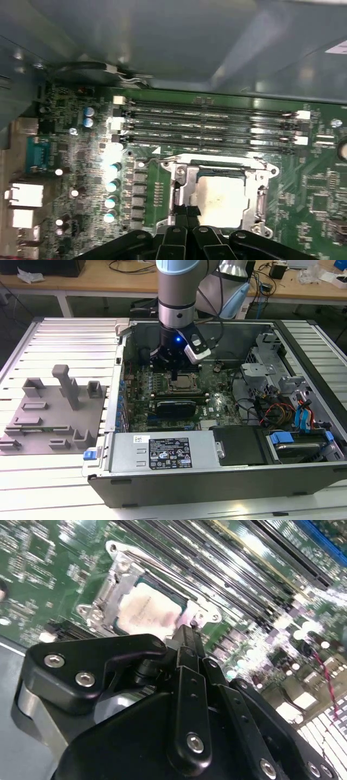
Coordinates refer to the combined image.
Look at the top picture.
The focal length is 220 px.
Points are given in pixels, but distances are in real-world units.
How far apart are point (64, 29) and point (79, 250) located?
184 mm

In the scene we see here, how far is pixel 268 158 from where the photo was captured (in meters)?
0.191

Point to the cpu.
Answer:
[219, 197]

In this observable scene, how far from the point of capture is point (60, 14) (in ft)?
0.264

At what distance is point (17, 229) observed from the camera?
0.562 ft

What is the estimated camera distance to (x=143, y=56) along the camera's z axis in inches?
4.88

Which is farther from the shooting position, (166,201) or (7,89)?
(166,201)

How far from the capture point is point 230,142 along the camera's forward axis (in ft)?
0.622

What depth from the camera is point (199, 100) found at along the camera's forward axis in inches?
7.42

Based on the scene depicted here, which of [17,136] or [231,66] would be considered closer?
[231,66]

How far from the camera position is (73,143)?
189mm

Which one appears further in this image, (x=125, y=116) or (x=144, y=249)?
(x=125, y=116)

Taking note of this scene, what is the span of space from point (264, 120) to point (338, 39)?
117mm

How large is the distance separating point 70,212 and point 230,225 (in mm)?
143

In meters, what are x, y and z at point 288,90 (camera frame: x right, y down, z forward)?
(0.088, -0.032, 0.162)

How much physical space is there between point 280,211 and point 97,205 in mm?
166

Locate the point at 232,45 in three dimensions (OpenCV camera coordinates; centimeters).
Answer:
(2.7, -3.9, 9.6)

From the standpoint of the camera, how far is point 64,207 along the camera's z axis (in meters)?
0.191
